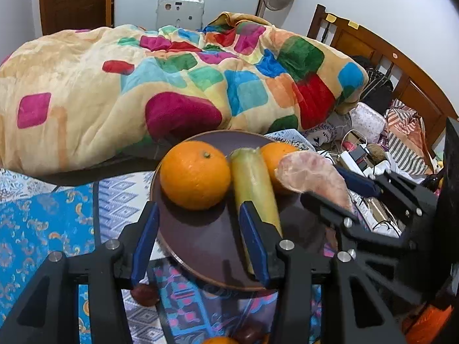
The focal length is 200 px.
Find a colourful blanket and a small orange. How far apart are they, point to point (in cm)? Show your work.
Colourful blanket: pixel (77, 97), depth ≈ 34.5 cm
Small orange: pixel (195, 170), depth ≈ 16.4 cm
Difference in the image plane ≈ 28.1 cm
Depth difference = 34.5 - 16.4 = 18.1 cm
Total distance = √(difference in the image plane² + depth difference²) = √(28.1² + 18.1²) = 33.4 cm
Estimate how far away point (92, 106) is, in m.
0.350
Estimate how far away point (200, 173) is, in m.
0.165
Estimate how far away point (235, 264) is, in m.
0.158
